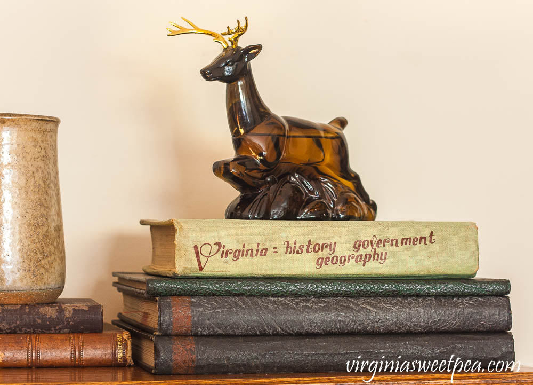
Roughly how long would you say the amber glass deer figurine is, in inches? Roughly is fine. I'd say 8 inches.
how long is the thing, the dark green book at (307, 287)
Measure in inches. Roughly is fine. It's about 12 inches long.
Next: overall length of the dark brown leather book at (307, 350). Measure in inches. Roughly is fine. Around 11 inches, longest side.
how long is the thing, the stack of books at (314, 299)
Measure in inches. Roughly is fine. Probably 11 inches.
What's the depth to the dark green book at (307, 287), in inches? Roughly is fine. About 29 inches.
Quick one: depth of the stack of books at (314, 299), in inches? Roughly is fine. Looks like 29 inches.
